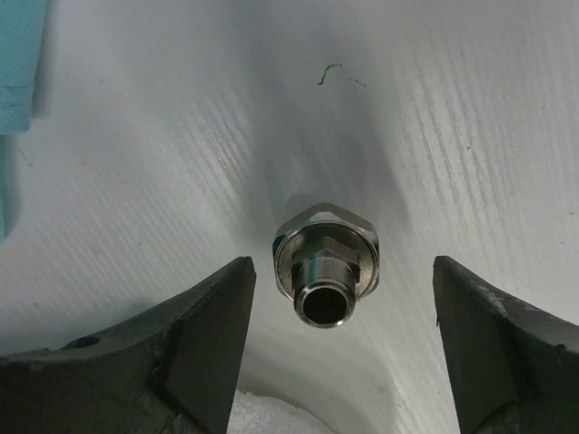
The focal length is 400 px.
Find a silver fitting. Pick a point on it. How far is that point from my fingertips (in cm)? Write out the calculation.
Where the fingertips would meet: at (343, 265), depth: about 14.9 cm
Silver fitting: at (327, 242), depth: about 13.6 cm
Ahead = object depth - fingertip depth = 13.6 - 14.9 = -1.3 cm
Right of the fingertips: about -0.5 cm
Down from the fingertips: about -0.9 cm
Total distance = sqrt(ahead^2 + right^2 + down^2) = sqrt((-1.3)^2 + (-0.5)^2 + (-0.9)^2) = 1.7 cm
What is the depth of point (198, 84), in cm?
14.6
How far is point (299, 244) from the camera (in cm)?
13.9
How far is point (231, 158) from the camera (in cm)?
15.7
